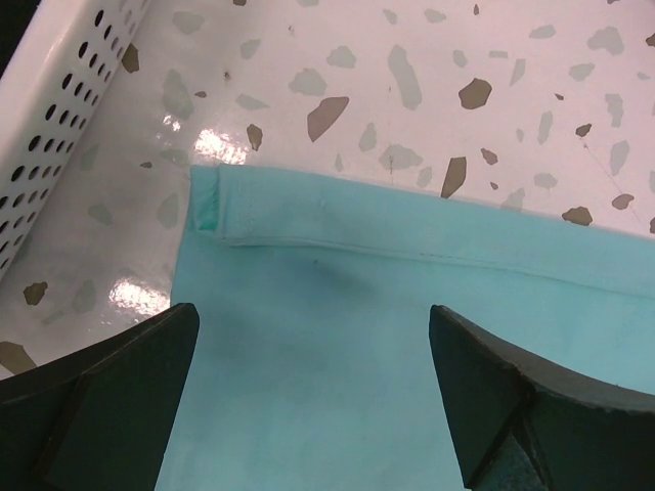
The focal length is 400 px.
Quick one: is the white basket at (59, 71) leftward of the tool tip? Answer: yes
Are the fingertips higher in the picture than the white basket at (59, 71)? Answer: No.
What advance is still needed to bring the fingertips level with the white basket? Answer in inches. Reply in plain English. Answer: The forward distance from the fingertips along the gripper's axis to the white basket is 0.9 inches.
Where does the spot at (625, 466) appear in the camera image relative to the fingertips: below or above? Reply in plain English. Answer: In the camera image, the spot at (625, 466) is below the fingertips.
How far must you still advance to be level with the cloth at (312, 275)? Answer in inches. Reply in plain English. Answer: The remaining forward travel before the fingers are even with the cloth is 1.7 inches.
